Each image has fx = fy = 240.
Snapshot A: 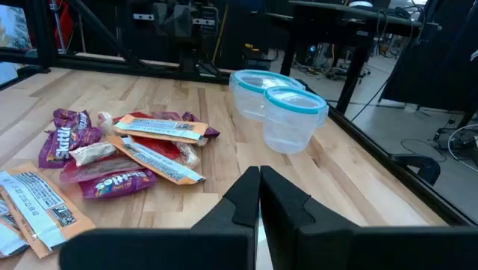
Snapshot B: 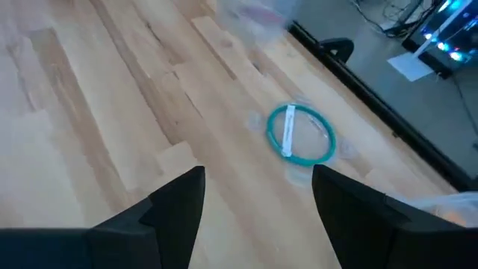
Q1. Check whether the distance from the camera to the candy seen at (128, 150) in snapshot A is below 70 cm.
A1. Yes

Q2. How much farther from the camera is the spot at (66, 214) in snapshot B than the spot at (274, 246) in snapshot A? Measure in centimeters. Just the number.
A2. 15.6

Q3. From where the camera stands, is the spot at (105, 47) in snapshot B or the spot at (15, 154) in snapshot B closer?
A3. spot at (15, 154) in snapshot B

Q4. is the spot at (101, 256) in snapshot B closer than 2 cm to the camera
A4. No

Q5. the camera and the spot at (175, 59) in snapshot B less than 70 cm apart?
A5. Yes

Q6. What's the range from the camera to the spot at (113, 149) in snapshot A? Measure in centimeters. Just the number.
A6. 34.2

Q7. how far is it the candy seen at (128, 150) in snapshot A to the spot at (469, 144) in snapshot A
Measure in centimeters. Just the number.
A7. 336.2

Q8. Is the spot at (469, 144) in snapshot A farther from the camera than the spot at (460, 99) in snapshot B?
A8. Yes

